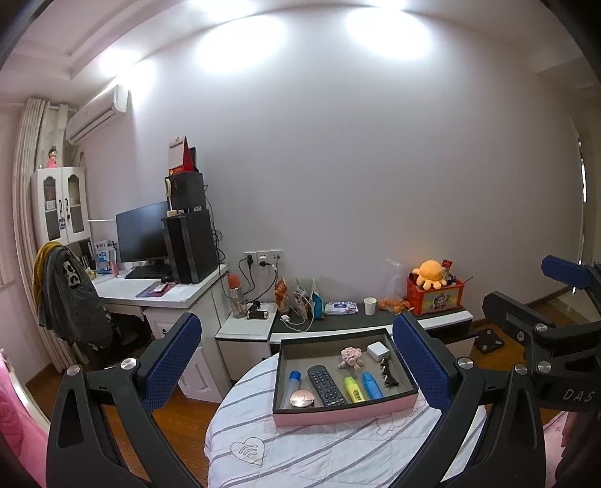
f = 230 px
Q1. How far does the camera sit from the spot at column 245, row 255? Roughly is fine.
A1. Its depth is about 142 centimetres.

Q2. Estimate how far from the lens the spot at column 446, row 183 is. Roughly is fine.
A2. Looks like 119 centimetres.

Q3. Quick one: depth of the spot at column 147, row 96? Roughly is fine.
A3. It's about 124 centimetres away.

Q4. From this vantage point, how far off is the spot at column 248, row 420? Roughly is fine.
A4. The spot at column 248, row 420 sits about 36 centimetres away.

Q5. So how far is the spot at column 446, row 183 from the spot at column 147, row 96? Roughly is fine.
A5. Straight line: 223 centimetres.

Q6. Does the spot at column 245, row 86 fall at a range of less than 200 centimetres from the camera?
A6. Yep.

